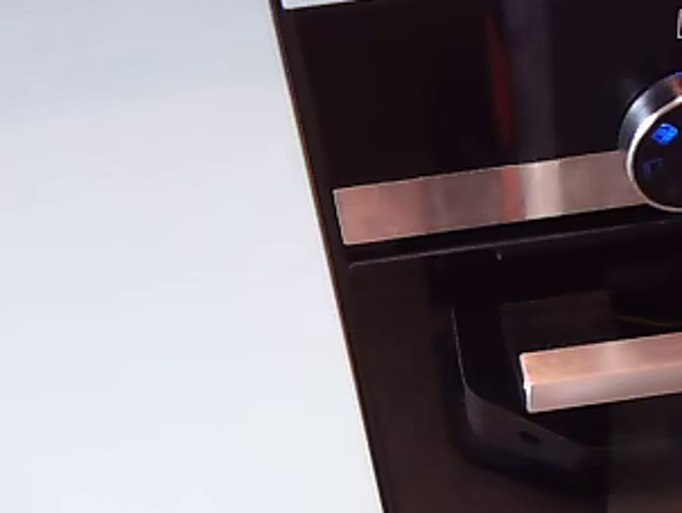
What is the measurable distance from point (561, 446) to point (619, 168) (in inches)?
6.68

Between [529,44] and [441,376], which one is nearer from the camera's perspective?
[529,44]

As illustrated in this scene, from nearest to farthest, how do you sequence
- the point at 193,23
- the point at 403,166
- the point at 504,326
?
the point at 193,23 → the point at 403,166 → the point at 504,326

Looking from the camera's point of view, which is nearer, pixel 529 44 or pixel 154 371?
pixel 529 44

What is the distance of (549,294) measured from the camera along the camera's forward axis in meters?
0.440

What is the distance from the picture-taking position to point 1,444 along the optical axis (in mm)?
484

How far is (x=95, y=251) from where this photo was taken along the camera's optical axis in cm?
41.4

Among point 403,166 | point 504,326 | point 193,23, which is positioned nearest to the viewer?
point 193,23

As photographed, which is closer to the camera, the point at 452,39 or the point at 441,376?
the point at 452,39

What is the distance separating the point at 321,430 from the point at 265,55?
0.197 metres

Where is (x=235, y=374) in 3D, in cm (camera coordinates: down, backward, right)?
(5.2, -46.1, -4.7)

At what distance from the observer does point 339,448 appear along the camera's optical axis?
0.499 meters

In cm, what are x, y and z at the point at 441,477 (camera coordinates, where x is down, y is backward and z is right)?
(11.5, -52.0, 5.1)

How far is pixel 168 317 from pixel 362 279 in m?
0.082

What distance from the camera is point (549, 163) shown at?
0.396 m

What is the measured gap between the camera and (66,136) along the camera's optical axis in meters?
0.380

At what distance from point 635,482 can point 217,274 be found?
0.841ft

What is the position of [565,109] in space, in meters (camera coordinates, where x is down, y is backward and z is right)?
(-0.054, -0.380, 0.083)

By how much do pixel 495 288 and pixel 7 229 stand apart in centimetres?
19.2

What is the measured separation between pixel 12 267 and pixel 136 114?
8.8 cm

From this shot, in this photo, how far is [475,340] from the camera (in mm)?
456

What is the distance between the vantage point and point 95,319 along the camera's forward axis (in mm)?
436

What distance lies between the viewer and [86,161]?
0.387 meters
